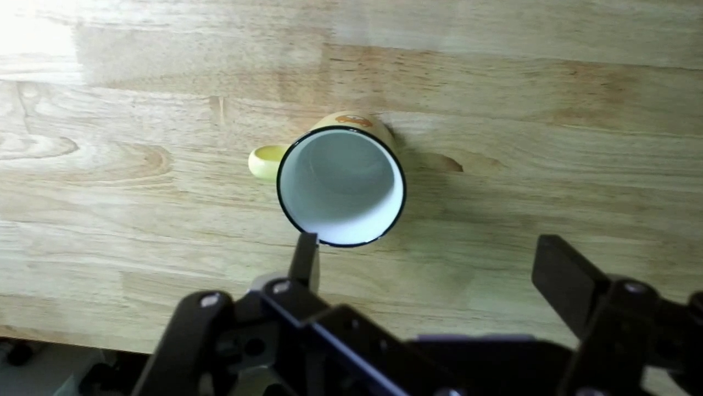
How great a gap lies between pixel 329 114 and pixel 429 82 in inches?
3.59

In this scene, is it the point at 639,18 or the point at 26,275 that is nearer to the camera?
the point at 639,18

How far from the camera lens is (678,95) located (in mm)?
327

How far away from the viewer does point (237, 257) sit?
43.1 cm

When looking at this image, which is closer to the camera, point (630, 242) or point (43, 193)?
point (630, 242)

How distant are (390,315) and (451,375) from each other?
1.261 feet

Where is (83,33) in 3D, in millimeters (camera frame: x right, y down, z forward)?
(-235, -145, 350)

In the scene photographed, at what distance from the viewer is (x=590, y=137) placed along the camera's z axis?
34.7cm

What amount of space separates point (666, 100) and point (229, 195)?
15.48 inches

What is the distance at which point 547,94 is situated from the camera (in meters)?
0.336

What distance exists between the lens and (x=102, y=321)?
484mm

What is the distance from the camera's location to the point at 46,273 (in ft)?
1.515

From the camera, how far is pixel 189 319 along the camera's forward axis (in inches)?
3.92

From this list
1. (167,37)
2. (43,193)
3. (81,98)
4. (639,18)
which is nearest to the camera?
(639,18)

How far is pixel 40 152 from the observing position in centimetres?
40.1

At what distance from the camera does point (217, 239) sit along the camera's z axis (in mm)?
424

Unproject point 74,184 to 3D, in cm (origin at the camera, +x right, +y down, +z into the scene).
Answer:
(-28.6, -1.6, 41.2)

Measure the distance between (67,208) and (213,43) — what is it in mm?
245

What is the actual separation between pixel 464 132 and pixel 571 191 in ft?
0.373

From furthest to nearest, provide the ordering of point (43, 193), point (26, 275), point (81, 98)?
point (26, 275), point (43, 193), point (81, 98)

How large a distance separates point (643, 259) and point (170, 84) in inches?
18.59

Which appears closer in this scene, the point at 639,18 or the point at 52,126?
the point at 639,18

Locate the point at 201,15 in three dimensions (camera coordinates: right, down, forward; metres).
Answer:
(-0.127, -0.154, 0.336)
